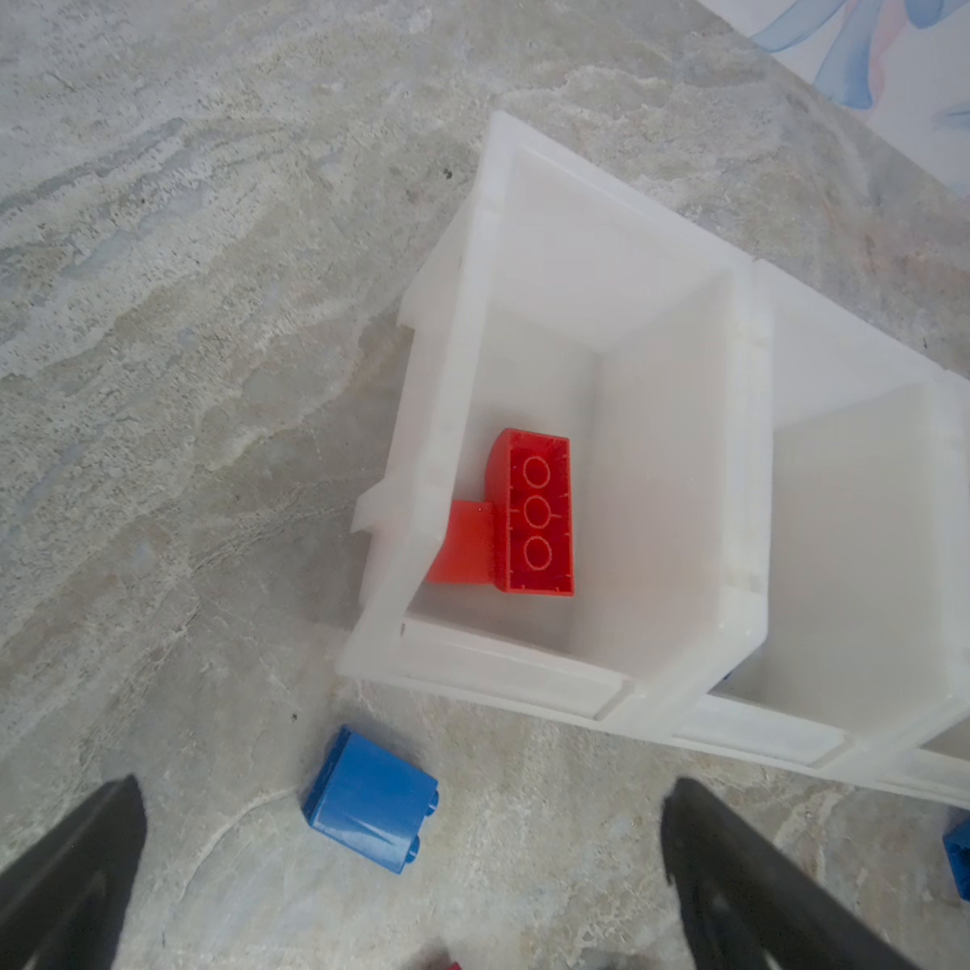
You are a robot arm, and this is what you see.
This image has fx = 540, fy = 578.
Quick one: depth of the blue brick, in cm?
18.8cm
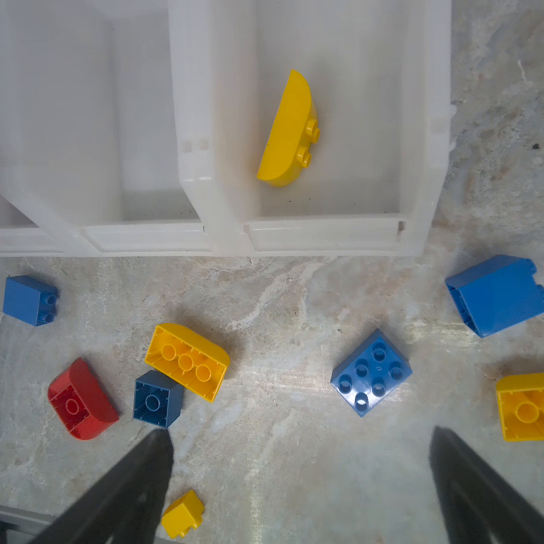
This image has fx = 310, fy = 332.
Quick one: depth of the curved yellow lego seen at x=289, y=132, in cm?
18.8cm
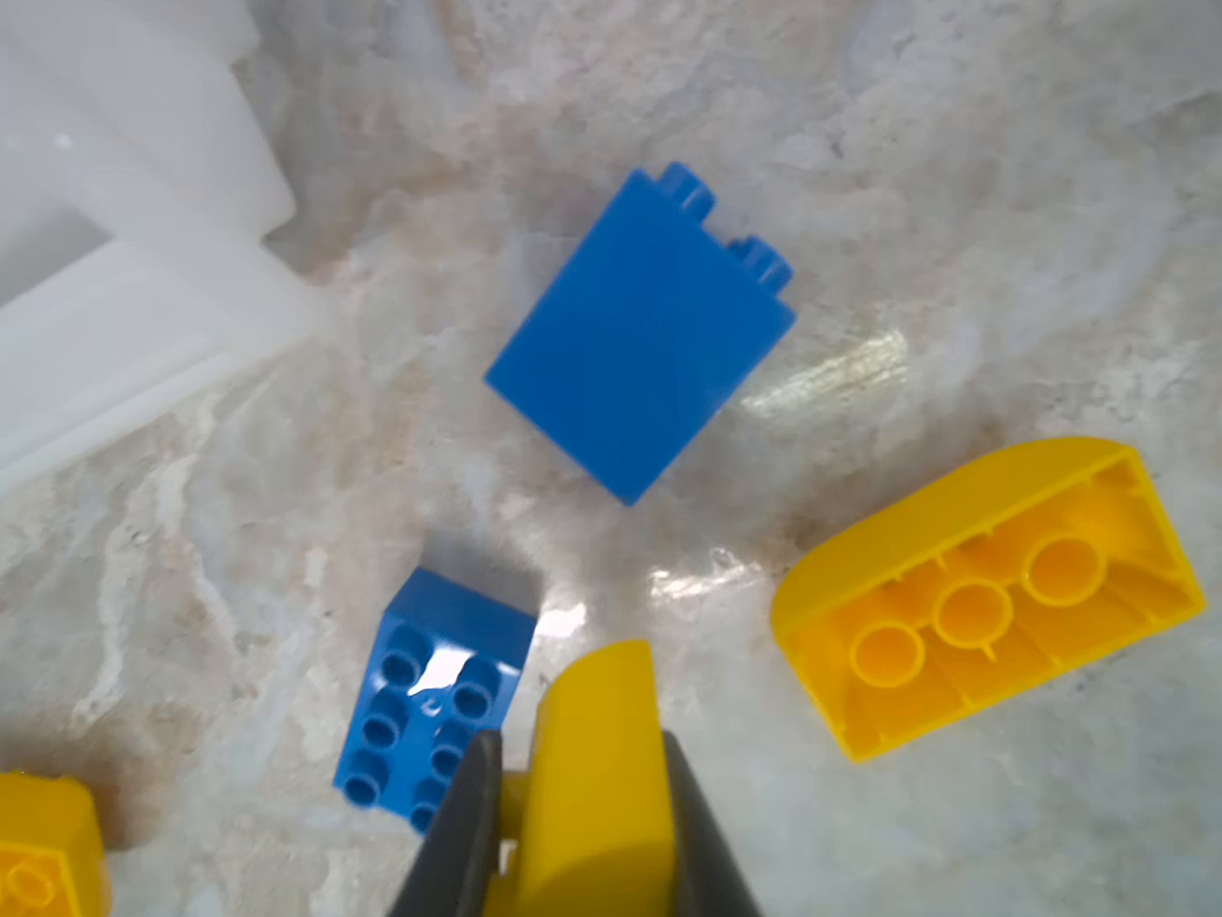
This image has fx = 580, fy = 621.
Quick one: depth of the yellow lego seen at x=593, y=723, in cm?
8.4cm
